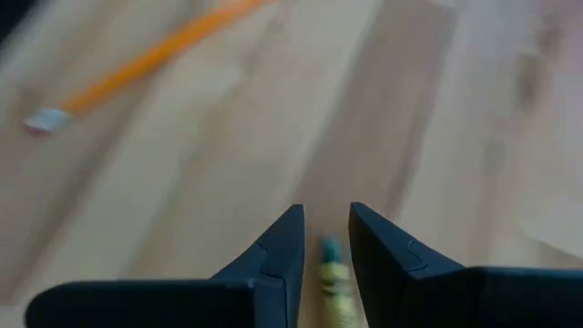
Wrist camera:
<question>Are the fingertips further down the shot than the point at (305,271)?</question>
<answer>No.</answer>
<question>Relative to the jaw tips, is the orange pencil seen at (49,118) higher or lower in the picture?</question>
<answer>Higher.</answer>
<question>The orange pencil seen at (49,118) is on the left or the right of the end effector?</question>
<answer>Left.</answer>
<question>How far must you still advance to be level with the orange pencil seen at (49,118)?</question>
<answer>~5.8 centimeters.</answer>
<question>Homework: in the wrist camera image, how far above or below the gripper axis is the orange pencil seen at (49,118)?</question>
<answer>Up by 2.5 centimeters.</answer>
